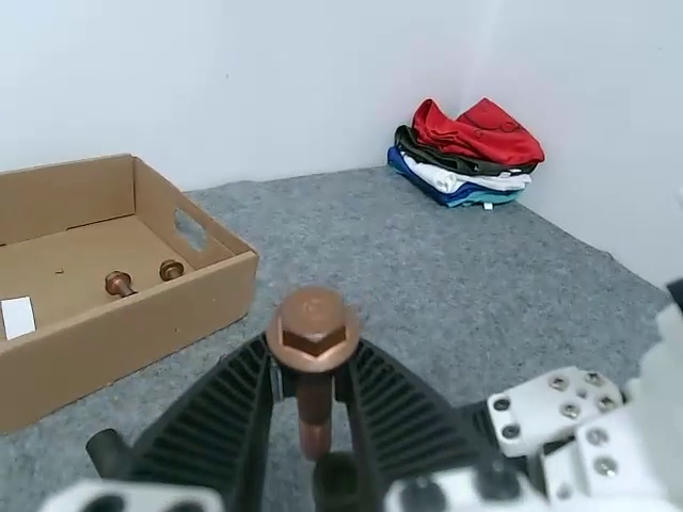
How far from the camera would you say pixel 674,241 is?
Answer:
59.7 centimeters.
How far from the camera would you say pixel 153,315 is?
Answer:
31.9 centimeters.
How far from the camera would you say the copper bolt seen at 313,339 is?
Answer:
11.0 centimeters.
How far from the camera would you say pixel 543,24 is?
Answer:
66.8 centimeters.
How far from the camera would you say pixel 481,246 is?
Answer:
60.8 centimeters.
How far from the camera would you say pixel 343,352 is?
Answer:
11.3 centimeters.
Of pixel 225,352 and pixel 37,409, which one is farther from the camera?
Answer:
Pixel 225,352.
